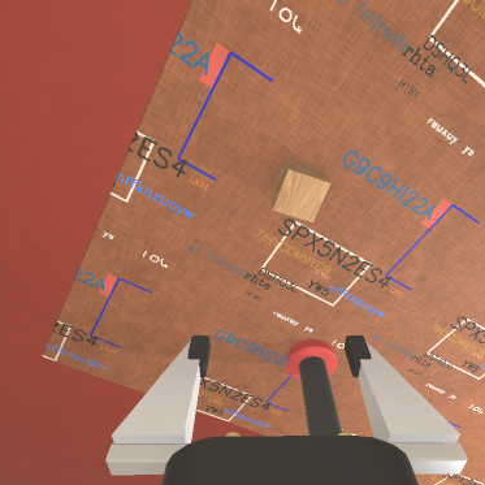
| claw tip to the block distance | 27.7 cm. |
| the spot at pixel (190, 289) horizontal offset from tool tip | 11.5 cm left. |
| the spot at pixel (330, 133) L/R of the fingertips | Right. |
| end effector to the spot at pixel (190, 289) axial | 32.7 cm. |
| the spot at pixel (385, 113) lateral position vs fingertips | 14.8 cm right. |
